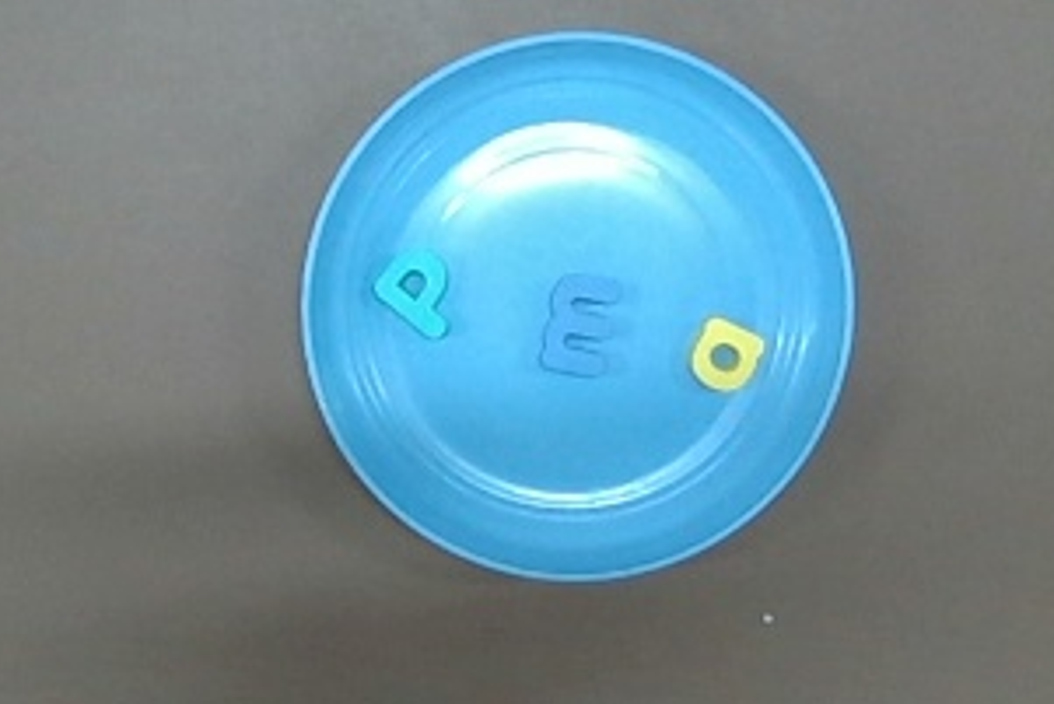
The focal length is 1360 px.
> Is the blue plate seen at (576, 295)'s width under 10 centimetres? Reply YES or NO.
NO
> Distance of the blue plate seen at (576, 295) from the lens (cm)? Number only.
50.3
